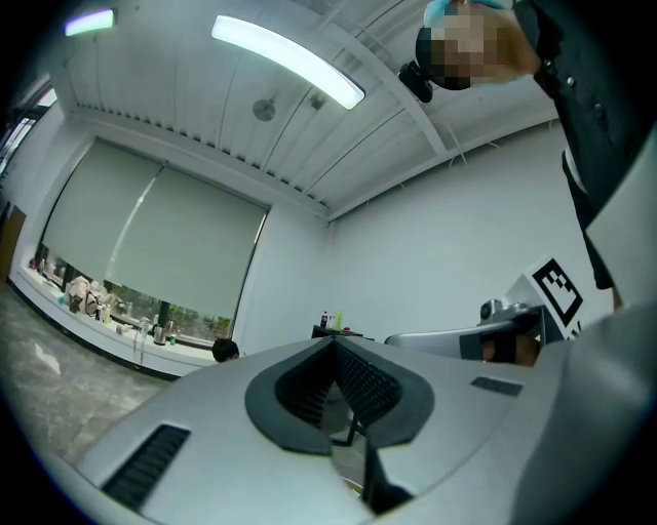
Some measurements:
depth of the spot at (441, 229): 1.17 metres
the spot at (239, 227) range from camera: 1.91 metres
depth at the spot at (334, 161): 1.69 metres
